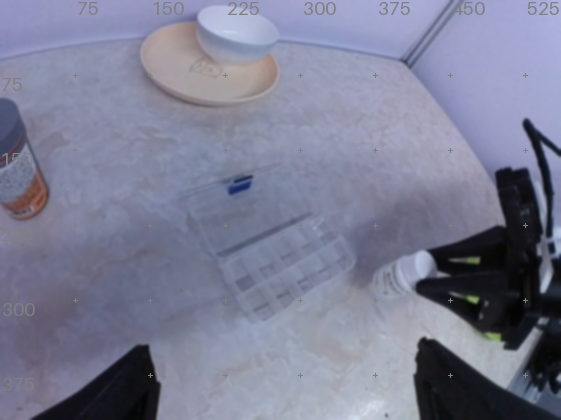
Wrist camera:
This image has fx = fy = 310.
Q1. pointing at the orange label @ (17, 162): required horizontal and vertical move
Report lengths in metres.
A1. left by 0.197 m; up by 0.045 m

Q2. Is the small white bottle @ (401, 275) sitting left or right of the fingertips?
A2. right

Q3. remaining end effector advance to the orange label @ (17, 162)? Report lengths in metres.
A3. 0.107 m

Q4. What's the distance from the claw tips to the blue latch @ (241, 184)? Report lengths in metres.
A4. 0.240 m

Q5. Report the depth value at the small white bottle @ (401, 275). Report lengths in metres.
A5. 0.254 m

